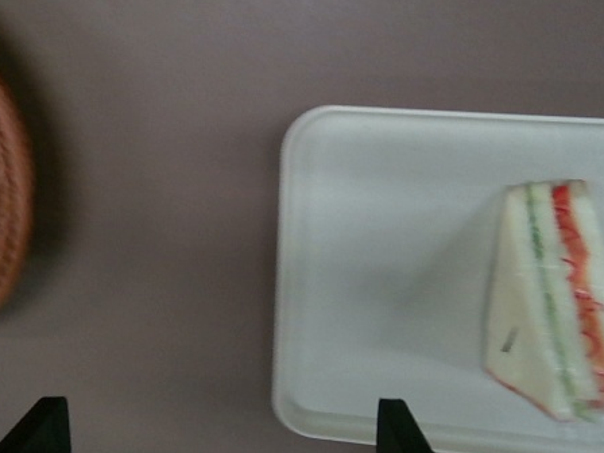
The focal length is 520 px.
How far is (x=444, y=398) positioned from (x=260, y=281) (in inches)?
6.73

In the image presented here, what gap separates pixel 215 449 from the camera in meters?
0.454

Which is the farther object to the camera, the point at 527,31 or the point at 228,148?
the point at 228,148

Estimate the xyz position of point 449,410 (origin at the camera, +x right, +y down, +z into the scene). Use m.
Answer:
(0.116, 0.145, 0.417)

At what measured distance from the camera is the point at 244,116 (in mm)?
357

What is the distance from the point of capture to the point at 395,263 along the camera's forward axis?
38.1 centimetres

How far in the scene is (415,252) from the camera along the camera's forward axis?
1.238 feet

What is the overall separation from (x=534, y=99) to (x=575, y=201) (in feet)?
0.229

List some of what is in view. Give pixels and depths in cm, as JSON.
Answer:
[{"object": "sandwich", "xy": [557, 302], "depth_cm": 30.7}]

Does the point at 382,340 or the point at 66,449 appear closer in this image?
the point at 66,449

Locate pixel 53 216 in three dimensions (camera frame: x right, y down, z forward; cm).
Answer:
(-19.4, -0.8, 39.4)

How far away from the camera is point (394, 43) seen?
1.096 feet

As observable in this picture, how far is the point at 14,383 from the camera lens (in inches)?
17.80

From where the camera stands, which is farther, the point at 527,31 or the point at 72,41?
the point at 72,41

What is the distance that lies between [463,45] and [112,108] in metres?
0.237

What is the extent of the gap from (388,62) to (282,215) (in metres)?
0.123

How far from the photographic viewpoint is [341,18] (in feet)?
1.088

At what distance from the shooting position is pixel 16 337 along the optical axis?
43.5 centimetres
